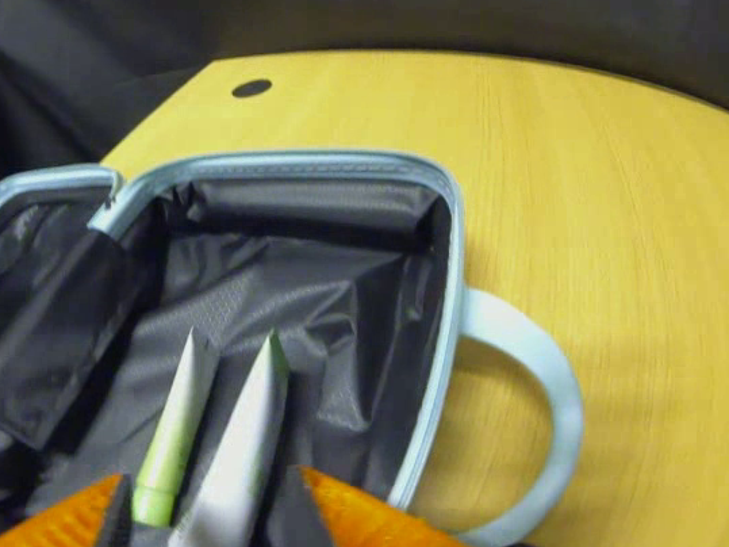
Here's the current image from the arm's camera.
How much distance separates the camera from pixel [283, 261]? 0.299 m.
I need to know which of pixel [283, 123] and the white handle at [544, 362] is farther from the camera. Pixel [283, 123].
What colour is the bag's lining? The bag's lining is black.
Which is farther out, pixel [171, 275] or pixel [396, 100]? Pixel [396, 100].
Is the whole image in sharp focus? No, the image is somewhat soft, and the gripper tips at the bottom are blurry.
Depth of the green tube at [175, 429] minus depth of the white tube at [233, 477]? 0.041 m.
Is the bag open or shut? Open
